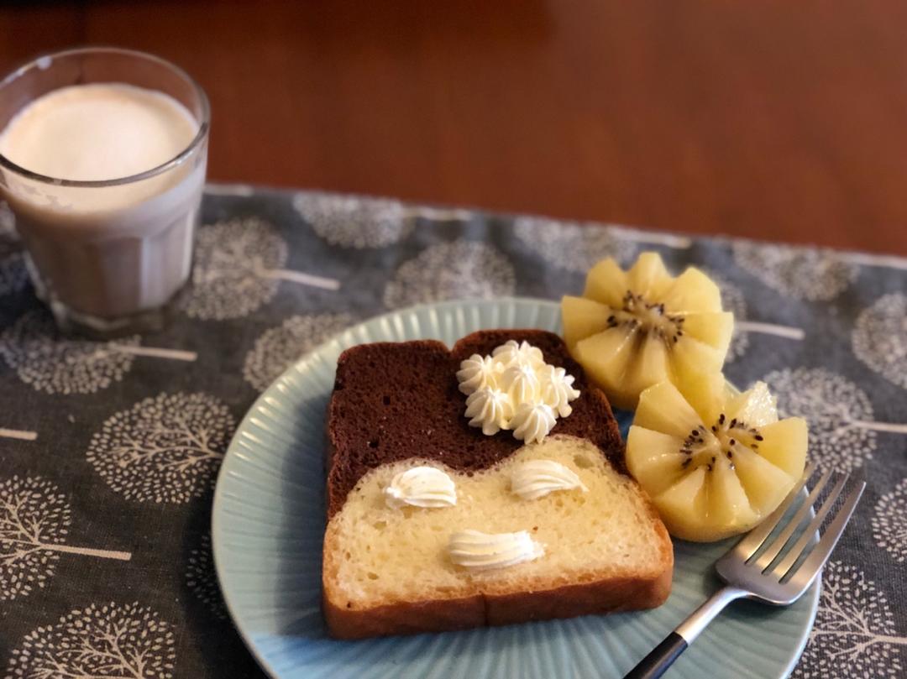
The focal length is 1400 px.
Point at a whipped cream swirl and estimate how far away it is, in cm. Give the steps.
Position in the image: (515, 392)
Endpoints: (457, 378), (571, 406)
Size in the image = √((571 − 457)² + (406 − 378)²) = 117 px
True size ≈ 3.8 cm
Distance from the camera = focal length × true size ÷ size in the image = 1400 × 3.8 ÷ 117 = 45.5 cm
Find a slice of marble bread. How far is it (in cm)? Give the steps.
Position in the image: (416, 540)
Endpoints: (331, 455), (671, 566)
Size in the image = √((671 − 331)² + (566 − 455)²) = 358 px
True size ≈ 10.9 cm
Distance from the camera = focal length × true size ÷ size in the image = 1400 × 10.9 ÷ 358 = 42.6 cm
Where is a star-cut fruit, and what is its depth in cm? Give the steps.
Position in the image: (714, 456)
Endpoints: (626, 438), (801, 474)
Size in the image = √((801 − 626)² + (474 − 438)²) = 179 px
True size ≈ 5.5 cm
Distance from the camera = focal length × true size ÷ size in the image = 1400 × 5.5 ÷ 179 = 43.0 cm
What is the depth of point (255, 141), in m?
0.601
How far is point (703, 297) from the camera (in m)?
0.473
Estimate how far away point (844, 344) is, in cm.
52.2
